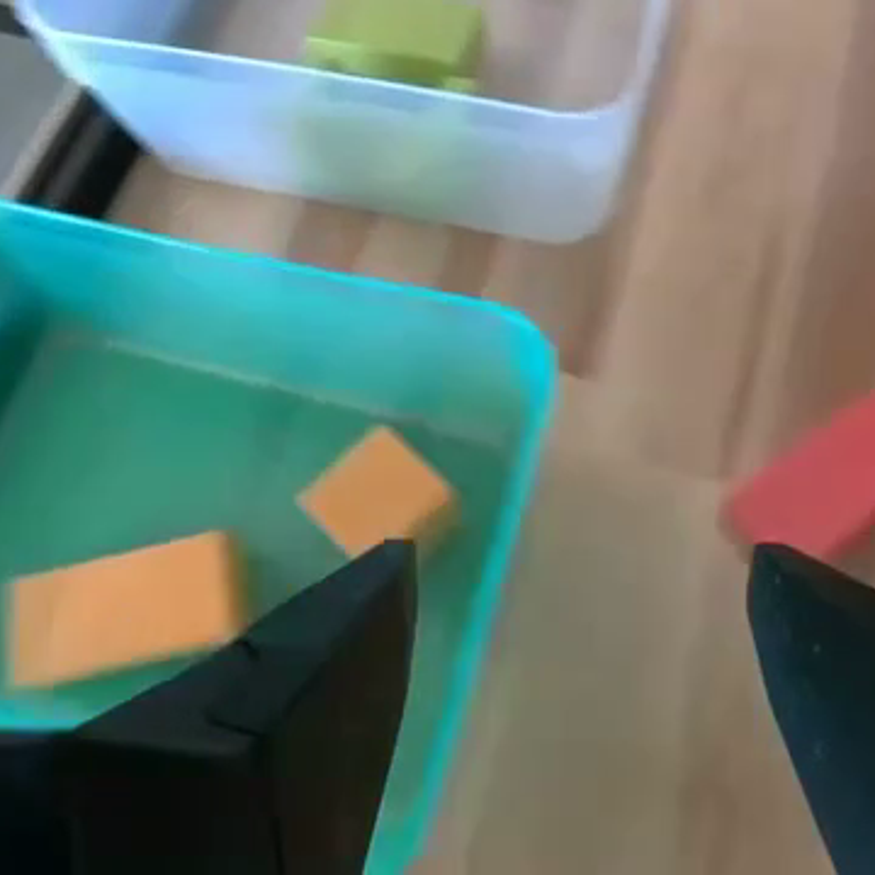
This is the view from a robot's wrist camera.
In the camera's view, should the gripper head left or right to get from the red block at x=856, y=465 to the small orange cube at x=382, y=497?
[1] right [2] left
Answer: [2]
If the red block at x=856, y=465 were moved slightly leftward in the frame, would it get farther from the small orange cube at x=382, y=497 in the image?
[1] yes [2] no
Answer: [2]
